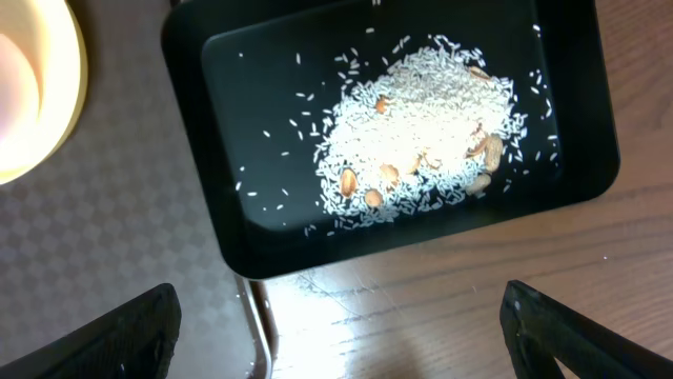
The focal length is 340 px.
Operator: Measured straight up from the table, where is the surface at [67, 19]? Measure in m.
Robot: 0.018 m.
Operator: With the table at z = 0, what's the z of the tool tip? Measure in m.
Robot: 0.173 m.
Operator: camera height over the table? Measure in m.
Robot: 0.263 m.
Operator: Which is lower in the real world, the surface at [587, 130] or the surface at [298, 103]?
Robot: The surface at [298, 103].
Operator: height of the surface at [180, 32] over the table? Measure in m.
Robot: 0.027 m.
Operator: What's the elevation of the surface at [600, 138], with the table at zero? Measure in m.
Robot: 0.032 m.
